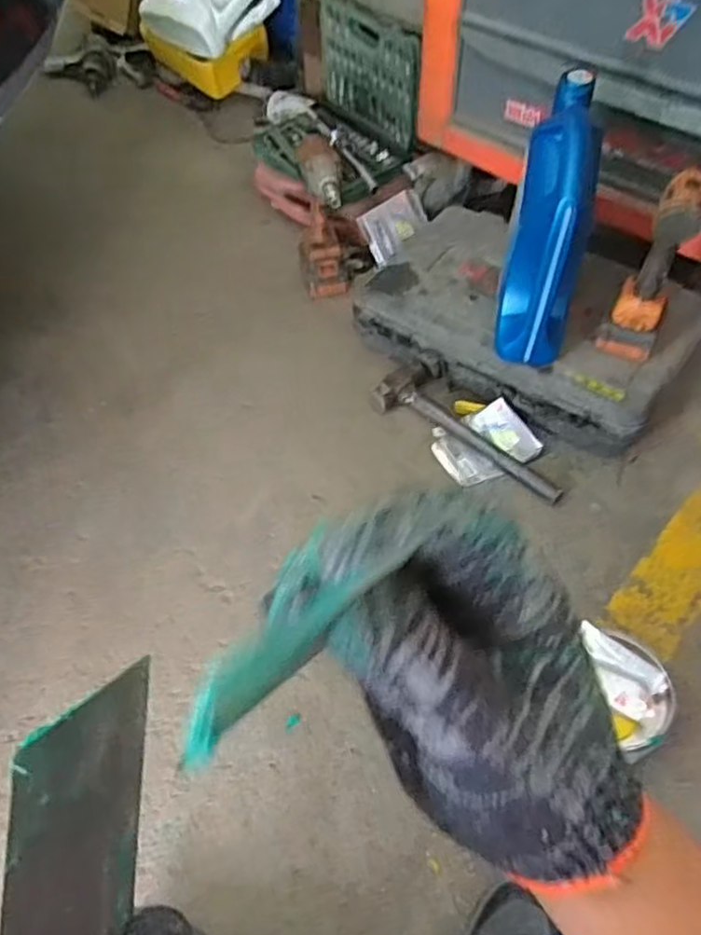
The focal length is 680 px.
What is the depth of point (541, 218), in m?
0.885
